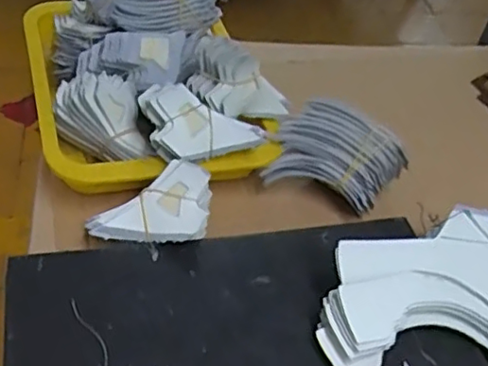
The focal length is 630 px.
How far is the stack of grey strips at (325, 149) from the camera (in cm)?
51.5
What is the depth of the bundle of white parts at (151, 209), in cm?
46.7
